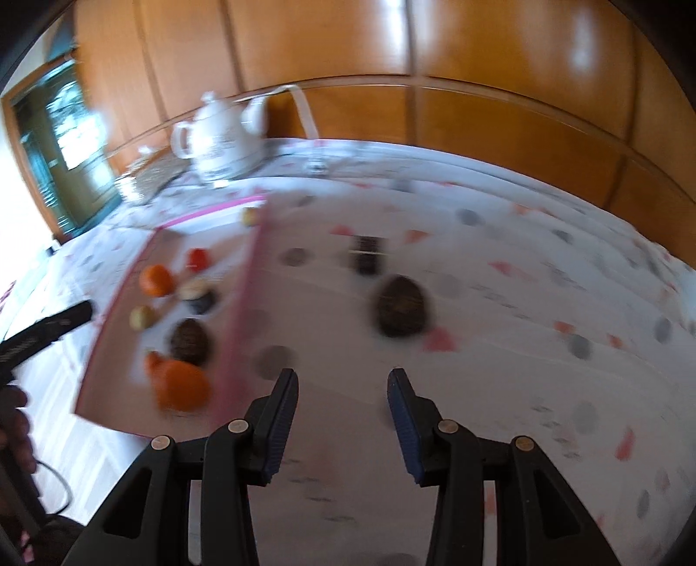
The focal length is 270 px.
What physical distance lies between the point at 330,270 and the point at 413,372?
12.8cm

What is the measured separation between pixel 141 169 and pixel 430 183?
65.8cm

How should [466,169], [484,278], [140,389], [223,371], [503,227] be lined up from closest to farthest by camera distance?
1. [223,371]
2. [140,389]
3. [484,278]
4. [503,227]
5. [466,169]

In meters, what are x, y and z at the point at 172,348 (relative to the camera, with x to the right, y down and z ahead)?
(-0.141, 0.037, 0.190)

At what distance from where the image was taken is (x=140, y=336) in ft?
0.754

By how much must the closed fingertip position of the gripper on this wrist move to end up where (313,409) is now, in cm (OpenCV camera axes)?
(-2.1, 3.8, 4.9)

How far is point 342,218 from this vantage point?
0.318m

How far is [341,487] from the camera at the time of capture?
5.58 inches

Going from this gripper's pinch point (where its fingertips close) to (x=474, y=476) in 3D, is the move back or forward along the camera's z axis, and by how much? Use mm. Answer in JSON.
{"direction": "back", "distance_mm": 76}

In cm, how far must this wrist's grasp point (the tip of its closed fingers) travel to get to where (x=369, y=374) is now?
6.8

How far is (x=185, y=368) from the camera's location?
0.165 m

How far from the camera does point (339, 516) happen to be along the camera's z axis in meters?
0.128

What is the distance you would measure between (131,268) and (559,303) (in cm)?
51.3

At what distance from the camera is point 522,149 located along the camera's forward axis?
311mm

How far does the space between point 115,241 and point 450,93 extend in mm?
706

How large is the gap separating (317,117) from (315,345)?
1.518ft

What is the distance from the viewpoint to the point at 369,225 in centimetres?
30.5

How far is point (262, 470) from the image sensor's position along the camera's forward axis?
6.1cm

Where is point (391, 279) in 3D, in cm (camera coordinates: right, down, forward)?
(4.0, -2.0, 21.4)

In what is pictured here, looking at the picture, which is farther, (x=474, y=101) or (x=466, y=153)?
(x=466, y=153)

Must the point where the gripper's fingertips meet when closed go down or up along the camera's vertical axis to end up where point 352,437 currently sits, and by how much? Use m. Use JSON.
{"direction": "down", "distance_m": 0.053}

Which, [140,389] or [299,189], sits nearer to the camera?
[140,389]

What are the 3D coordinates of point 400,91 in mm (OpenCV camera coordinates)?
(99, -359, 337)

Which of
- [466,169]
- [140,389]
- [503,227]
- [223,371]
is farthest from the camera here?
[466,169]

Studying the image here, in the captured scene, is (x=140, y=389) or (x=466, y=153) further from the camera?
(x=466, y=153)

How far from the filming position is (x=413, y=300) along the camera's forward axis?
0.667 feet

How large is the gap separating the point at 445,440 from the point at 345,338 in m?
0.148
